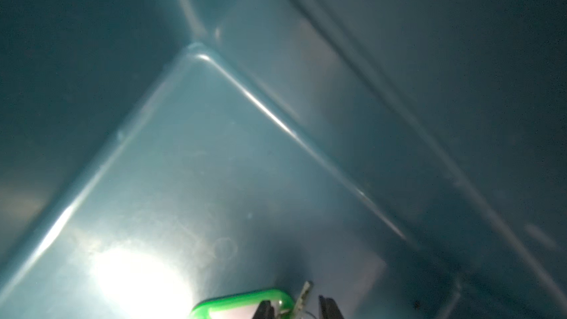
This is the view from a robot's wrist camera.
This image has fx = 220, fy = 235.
Hand cam up/down from the gripper axis for the drawer near x=202, y=151 = up
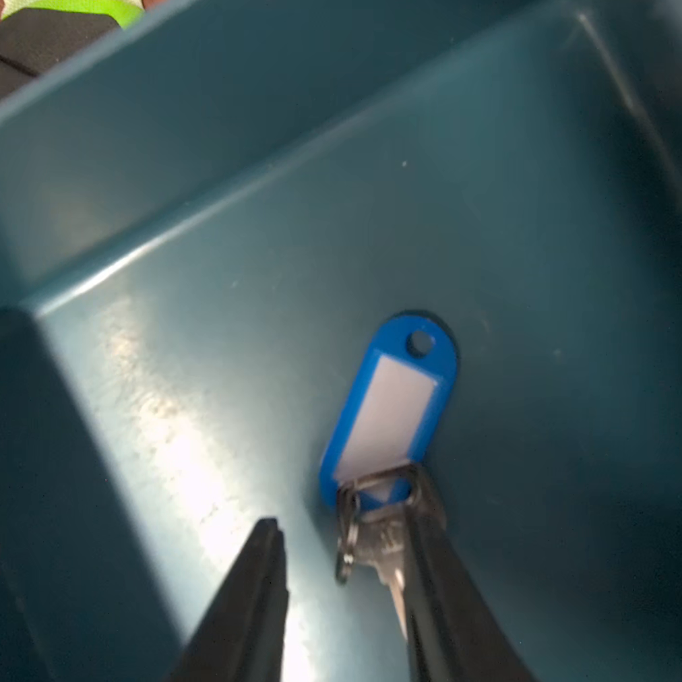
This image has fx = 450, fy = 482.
Hand cam up/down from the gripper axis for the blue tag near x=391, y=418 = up
